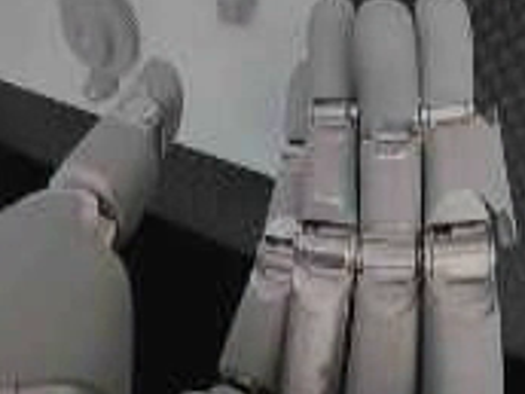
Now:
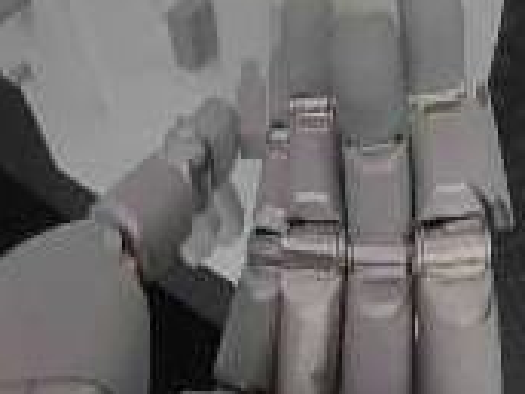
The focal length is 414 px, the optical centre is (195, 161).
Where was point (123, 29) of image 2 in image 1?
out of view
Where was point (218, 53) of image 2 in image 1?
out of view
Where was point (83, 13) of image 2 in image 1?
out of view
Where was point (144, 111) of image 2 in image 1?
out of view
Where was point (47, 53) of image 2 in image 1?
out of view
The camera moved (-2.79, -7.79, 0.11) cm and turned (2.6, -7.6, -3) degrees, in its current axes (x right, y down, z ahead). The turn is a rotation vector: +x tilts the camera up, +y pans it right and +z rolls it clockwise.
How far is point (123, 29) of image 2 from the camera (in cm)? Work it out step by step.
Same point in image 1: out of view, so can't triangulate
Depth by eye ≈ 21.7 cm
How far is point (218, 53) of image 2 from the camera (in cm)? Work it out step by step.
Same point in image 1: out of view, so can't triangulate
Depth by eye ≈ 17.4 cm
